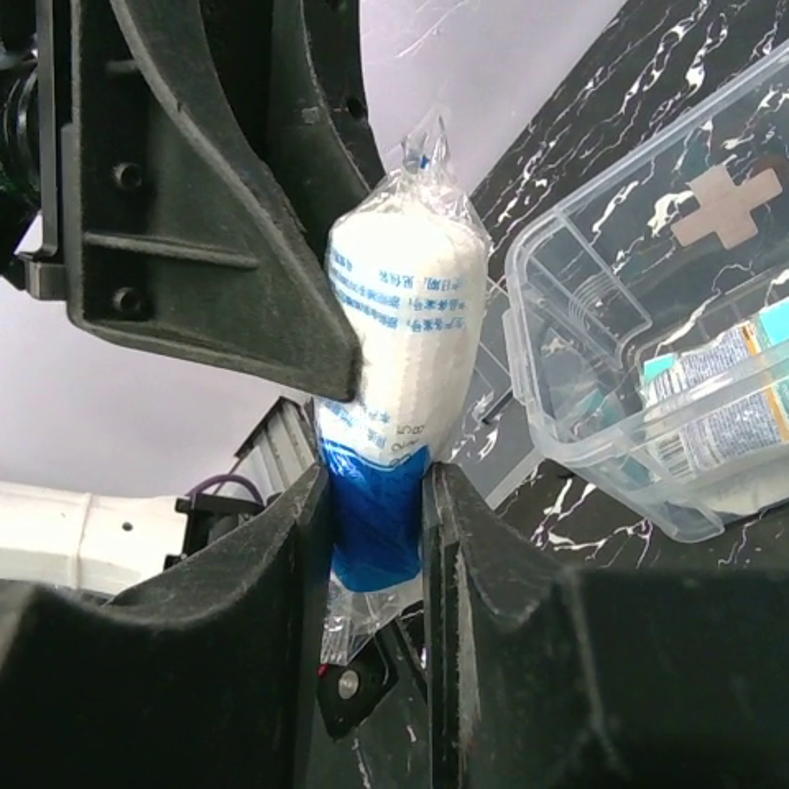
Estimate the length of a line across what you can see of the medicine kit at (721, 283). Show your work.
Physical span ≈ 21.9 cm
Opposite edges: (721, 91), (721, 531)
Apparent span = 531 - 91 = 440 px
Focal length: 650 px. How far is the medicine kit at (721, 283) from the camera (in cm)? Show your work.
Distance from the camera = focal length * physical span / apparent span = 650 * 21.9 / 440 = 32.4 cm
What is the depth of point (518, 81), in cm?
68.5
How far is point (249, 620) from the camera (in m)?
0.072
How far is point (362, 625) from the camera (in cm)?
45.3
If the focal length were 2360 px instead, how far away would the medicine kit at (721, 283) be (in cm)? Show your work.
Distance from the camera = focal length * physical span / apparent span = 2360 * 21.9 / 440 = 117.5 cm
